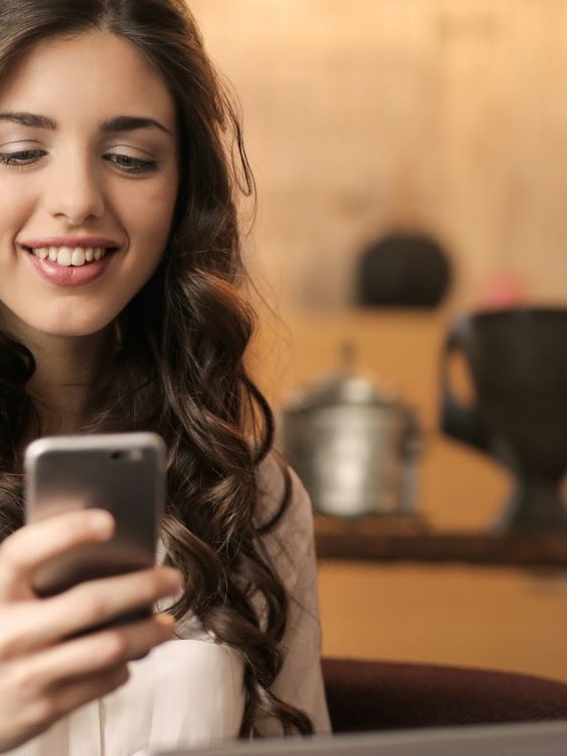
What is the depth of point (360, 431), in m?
2.850
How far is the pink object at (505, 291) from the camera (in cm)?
517.6
